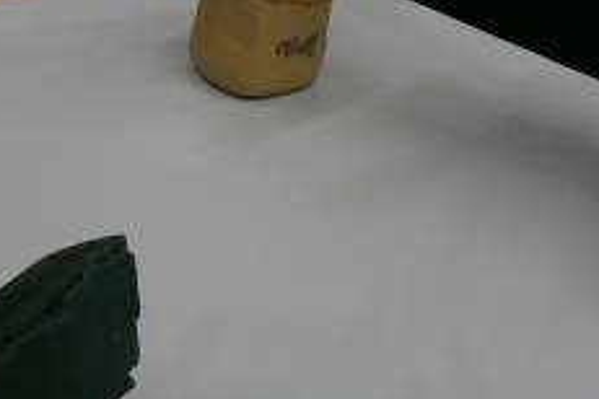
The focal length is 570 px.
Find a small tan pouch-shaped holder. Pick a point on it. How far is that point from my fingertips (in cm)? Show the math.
Where the fingertips would meet: pixel (390, 281), depth ≈ 11.4 cm
Small tan pouch-shaped holder: pixel (263, 9), depth ≈ 30.6 cm
Ahead = object depth - fingertip depth = 30.6 - 11.4 = 19.2 cm
Right of the fingertips ≈ -5.3 cm
Down from the fingertips ≈ -13.6 cm
Distance = √(ahead² + right² + down²) = √(19.2² + (-5.3)² + (-13.6)²) = 24.1 cm
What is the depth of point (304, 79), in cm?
35.4
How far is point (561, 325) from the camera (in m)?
0.24
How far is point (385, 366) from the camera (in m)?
0.21
